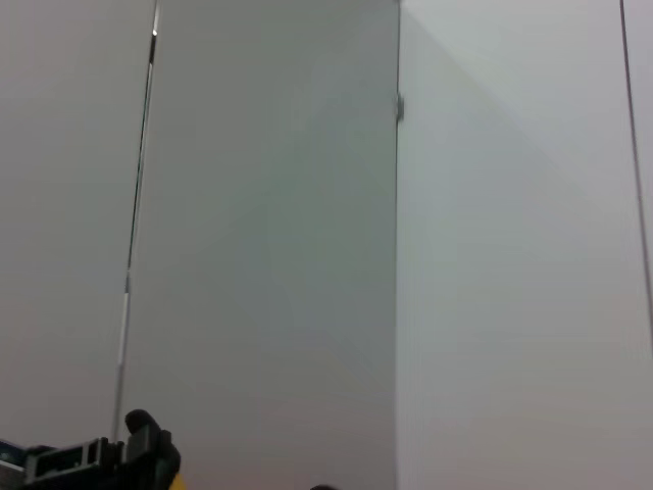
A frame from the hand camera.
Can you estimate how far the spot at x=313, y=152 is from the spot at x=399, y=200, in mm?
From the spot at x=399, y=200 to the spot at x=313, y=152 it is 158 millimetres.
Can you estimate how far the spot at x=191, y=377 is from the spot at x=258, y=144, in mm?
From the spot at x=258, y=144 to the spot at x=191, y=377 it is 321 millimetres.
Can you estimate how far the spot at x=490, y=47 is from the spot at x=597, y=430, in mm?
From the spot at x=597, y=430 to the spot at x=490, y=47 it is 518 millimetres.
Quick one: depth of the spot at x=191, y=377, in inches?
The distance between the lens and the spot at x=191, y=377 is 29.6 inches.
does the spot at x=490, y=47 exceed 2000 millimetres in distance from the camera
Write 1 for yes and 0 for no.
0
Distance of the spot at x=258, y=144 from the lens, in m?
In this image, the depth of the spot at x=258, y=144 is roughly 0.848 metres.
